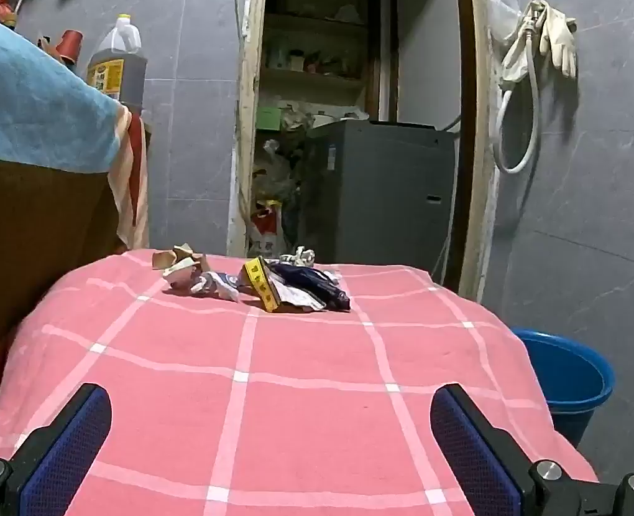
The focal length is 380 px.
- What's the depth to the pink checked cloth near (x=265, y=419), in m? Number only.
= 0.21
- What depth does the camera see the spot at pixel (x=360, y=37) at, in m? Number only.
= 2.09
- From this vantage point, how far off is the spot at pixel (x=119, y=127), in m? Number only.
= 0.53
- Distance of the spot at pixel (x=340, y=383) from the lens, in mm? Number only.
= 252
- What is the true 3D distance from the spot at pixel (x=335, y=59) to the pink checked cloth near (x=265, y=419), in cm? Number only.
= 230
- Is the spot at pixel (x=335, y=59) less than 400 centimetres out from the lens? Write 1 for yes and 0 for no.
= 1
